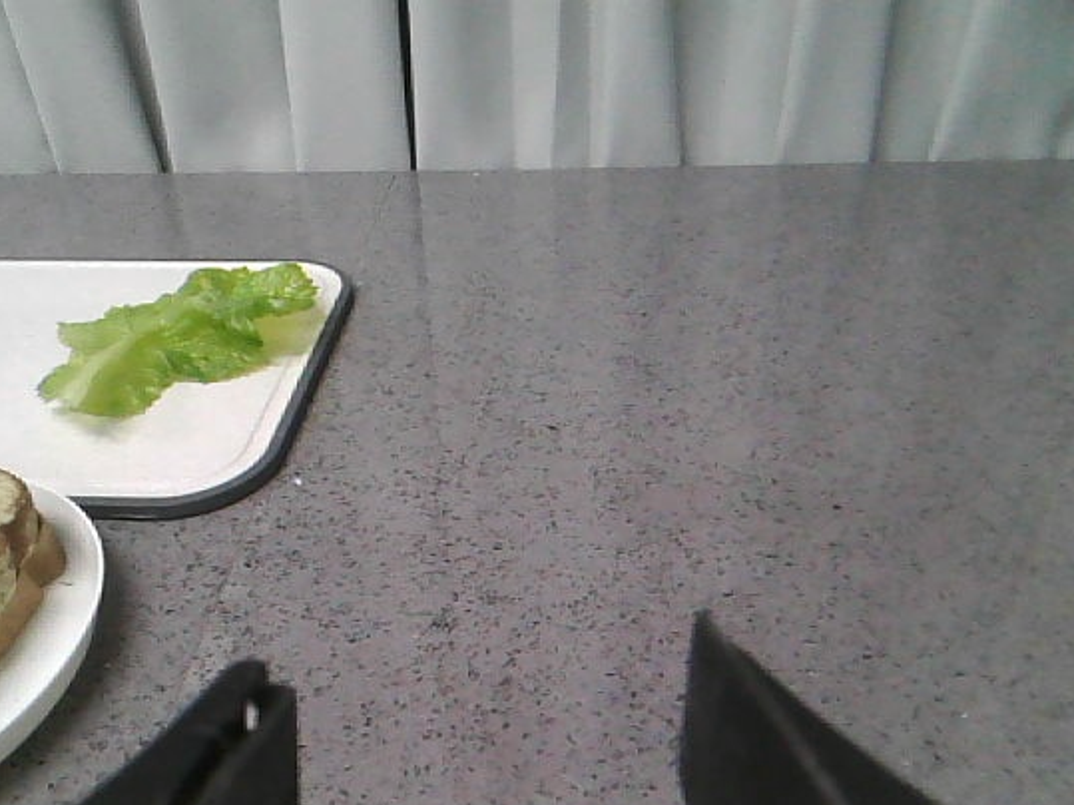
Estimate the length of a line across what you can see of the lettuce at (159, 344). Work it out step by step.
Actual span ≈ 14.4 cm
Edge pixels: (38, 389), (314, 287)
Span in pixels = √((314 − 38)² + (389 − 287)²) = 294 px
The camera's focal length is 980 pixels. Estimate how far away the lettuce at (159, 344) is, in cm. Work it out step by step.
Distance = focal length × actual span ÷ span in pixels = 980 × 14.4 ÷ 294 = 48.0 cm
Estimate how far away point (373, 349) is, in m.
0.516
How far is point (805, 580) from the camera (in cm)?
35.8
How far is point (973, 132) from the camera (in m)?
0.694
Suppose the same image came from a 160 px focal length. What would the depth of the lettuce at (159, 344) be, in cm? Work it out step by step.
Distance = focal length × actual span ÷ span in pixels = 160 × 14.4 ÷ 294 = 7.8 cm
